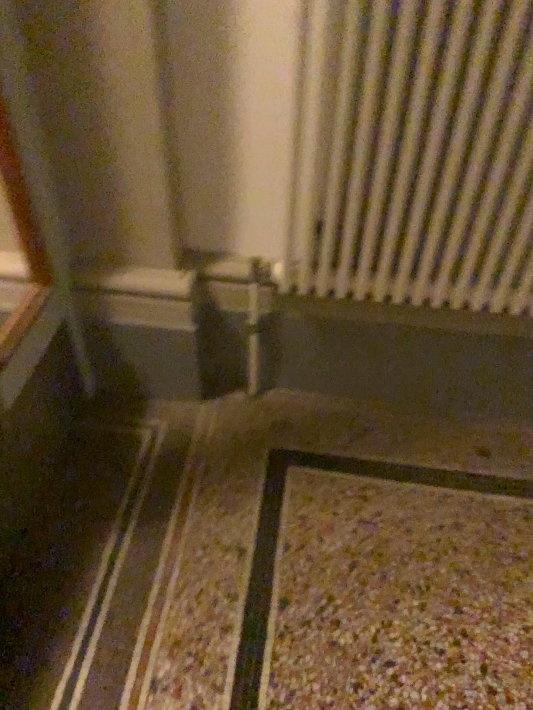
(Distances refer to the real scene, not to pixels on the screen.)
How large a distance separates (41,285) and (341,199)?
74 cm

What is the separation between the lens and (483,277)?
1.39 meters

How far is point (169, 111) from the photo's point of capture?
133 cm

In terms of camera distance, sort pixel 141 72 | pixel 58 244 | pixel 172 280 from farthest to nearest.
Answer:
1. pixel 172 280
2. pixel 58 244
3. pixel 141 72

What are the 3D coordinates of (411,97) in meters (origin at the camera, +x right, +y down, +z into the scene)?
(0.28, -0.48, 1.15)

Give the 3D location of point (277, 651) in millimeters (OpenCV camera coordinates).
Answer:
(26, 640, 1253)

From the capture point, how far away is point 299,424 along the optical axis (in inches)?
67.7

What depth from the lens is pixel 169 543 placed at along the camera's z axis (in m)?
1.42

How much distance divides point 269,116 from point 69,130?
17.0 inches

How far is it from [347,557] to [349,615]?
0.14 meters

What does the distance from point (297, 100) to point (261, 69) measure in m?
0.10

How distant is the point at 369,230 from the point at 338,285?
0.17 metres

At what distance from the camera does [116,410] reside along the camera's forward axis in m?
1.71

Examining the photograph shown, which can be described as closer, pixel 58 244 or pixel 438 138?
pixel 438 138

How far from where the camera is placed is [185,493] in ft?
5.01

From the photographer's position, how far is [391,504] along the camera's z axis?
1525 millimetres

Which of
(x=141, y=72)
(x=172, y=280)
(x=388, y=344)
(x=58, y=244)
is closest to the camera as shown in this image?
(x=141, y=72)

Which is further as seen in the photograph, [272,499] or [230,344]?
[230,344]

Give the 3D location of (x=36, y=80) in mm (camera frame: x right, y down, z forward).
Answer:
(-467, -545, 1216)

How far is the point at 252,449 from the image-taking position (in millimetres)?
1645

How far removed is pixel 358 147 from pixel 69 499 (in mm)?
1089

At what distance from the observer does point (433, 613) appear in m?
1.33

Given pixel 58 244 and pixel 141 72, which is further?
pixel 58 244
